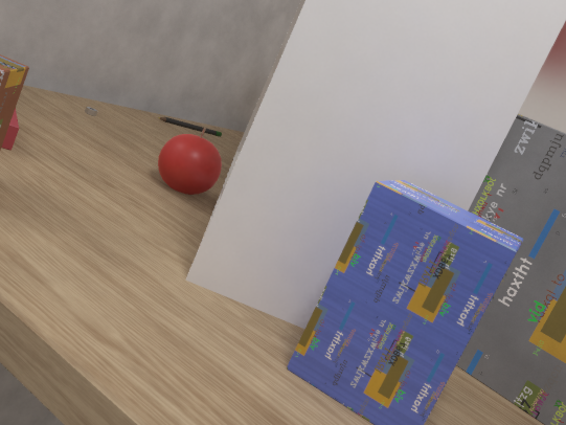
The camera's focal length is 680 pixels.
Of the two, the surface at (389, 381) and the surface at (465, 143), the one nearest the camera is the surface at (389, 381).
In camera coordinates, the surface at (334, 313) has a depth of 38.1 centimeters.
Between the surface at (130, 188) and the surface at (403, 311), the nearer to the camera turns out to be the surface at (403, 311).
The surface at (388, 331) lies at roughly 37.0 centimeters from the camera.
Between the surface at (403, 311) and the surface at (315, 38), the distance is 17.6 centimeters.
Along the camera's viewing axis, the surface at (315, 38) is 41.9 centimeters out.
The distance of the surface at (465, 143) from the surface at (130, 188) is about 30.2 centimeters.
